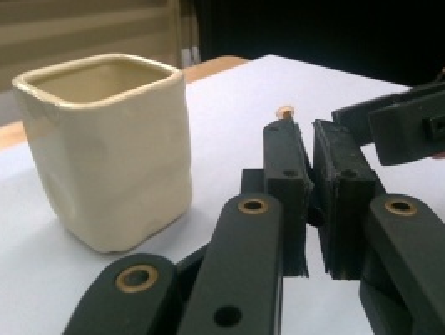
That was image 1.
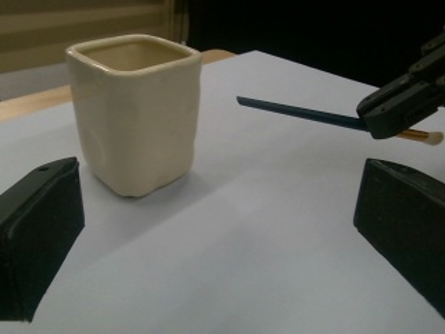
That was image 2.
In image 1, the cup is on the left.
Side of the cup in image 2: left.
